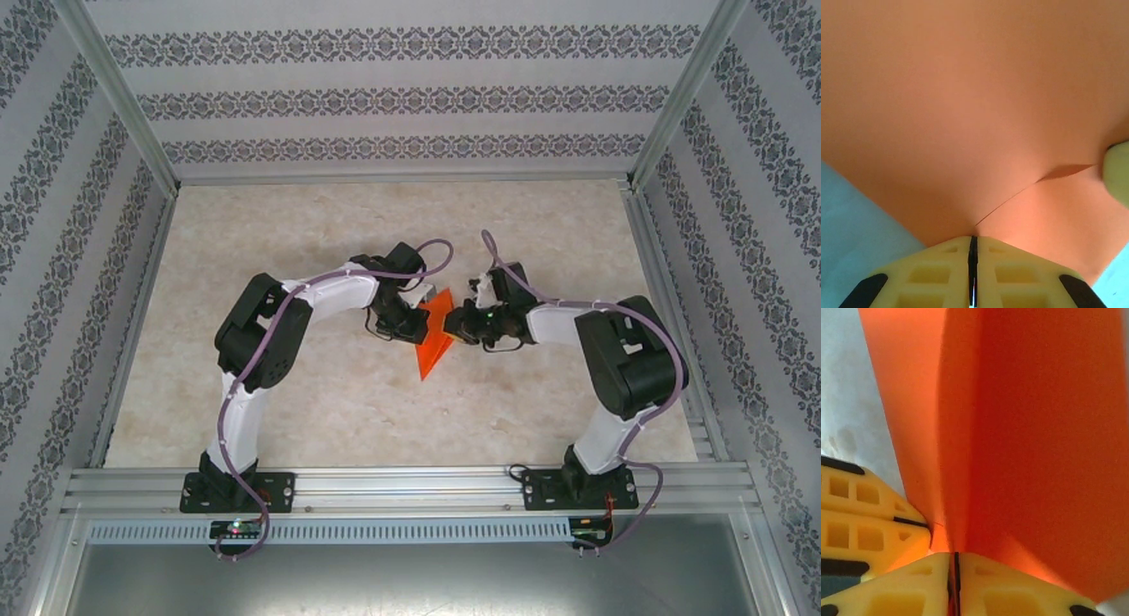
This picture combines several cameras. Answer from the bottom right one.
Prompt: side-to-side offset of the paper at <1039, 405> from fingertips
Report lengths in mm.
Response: right 22

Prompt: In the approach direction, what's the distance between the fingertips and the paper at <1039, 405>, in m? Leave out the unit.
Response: 0.015

